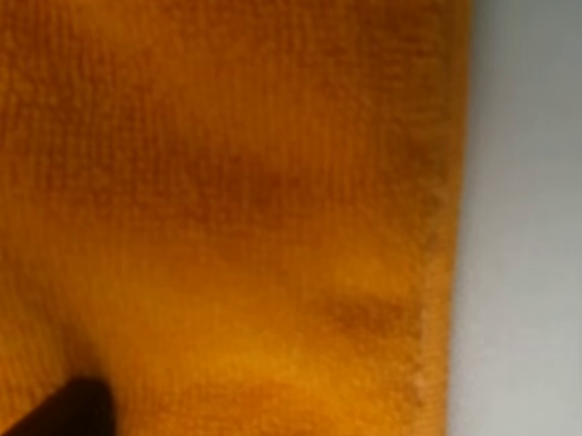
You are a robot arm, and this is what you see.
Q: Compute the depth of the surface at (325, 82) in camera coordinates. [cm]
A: 10.8 centimeters.
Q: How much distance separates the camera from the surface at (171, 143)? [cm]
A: 11.1 centimeters.
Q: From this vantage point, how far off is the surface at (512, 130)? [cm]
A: 11.3 centimeters.
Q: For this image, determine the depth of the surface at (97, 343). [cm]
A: 12.0 centimeters.
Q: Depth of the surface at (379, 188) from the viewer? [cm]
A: 11.1 centimeters.
